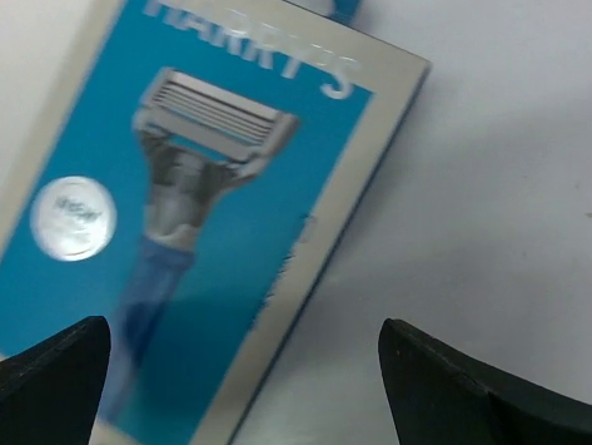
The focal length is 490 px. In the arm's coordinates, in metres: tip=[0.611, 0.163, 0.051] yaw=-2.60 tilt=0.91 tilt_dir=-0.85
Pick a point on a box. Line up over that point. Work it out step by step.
Box: pixel (219, 122)
Where the gripper would land: (234, 321)
Error right in the image ≈ -0.005 m
Error up in the image ≈ 0.061 m
Image right, in the arm's axes = (cos(yaw), sin(yaw)) = (cos(-2.60), sin(-2.60)) = (-0.857, -0.516)
Image up, in the arm's axes = (-sin(yaw), cos(yaw)) = (0.516, -0.857)
Move = error right × image right + error up × image up = -0.005 × (-0.857, -0.516) + 0.061 × (0.516, -0.857) = (0.036, -0.050) m
New position = tip + move = (0.611, 0.163) + (0.036, -0.050) = (0.647, 0.113) m
Distance to move = √(0.036² + (-0.050)²) = 0.062 m
Lined up already (within 0.02 m)? 0.062 ≥ 0.02, so no
